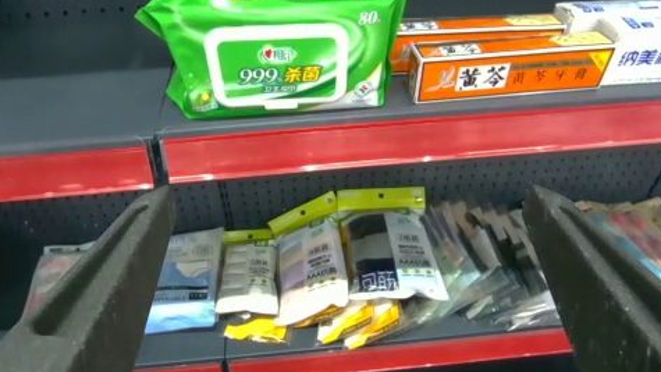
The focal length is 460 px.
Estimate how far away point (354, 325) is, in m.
0.682
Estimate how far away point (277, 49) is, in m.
0.364
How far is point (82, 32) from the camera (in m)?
0.575
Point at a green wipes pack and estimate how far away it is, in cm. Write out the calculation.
Location: (280, 43)
Endpoints: (173, 55), (394, 37)
Span in the image = √((394 - 173)² + (55 - 37)²) = 222 px
Real span ≈ 18.1 cm
Distance from the camera = focal length · real span / span in the image = 460 · 18.1 / 222 = 37.5 cm
